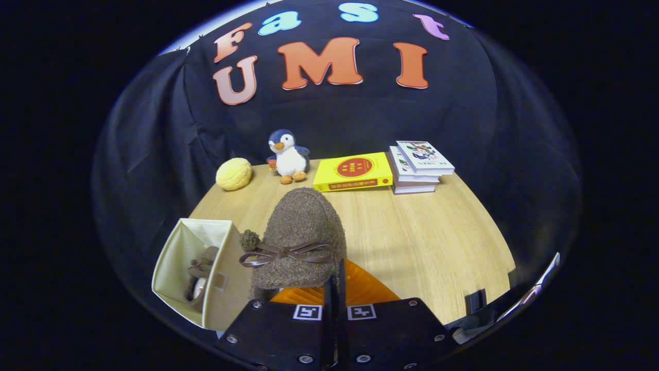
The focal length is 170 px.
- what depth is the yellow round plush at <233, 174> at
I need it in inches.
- 23.2 inches.
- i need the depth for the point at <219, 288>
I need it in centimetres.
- 17.3 centimetres.
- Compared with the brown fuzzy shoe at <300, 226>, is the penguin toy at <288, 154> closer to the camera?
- No.
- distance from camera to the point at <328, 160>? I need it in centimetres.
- 66.7 centimetres.
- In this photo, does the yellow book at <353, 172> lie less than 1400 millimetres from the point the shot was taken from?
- Yes.
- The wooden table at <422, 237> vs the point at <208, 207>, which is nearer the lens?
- The wooden table at <422, 237>.
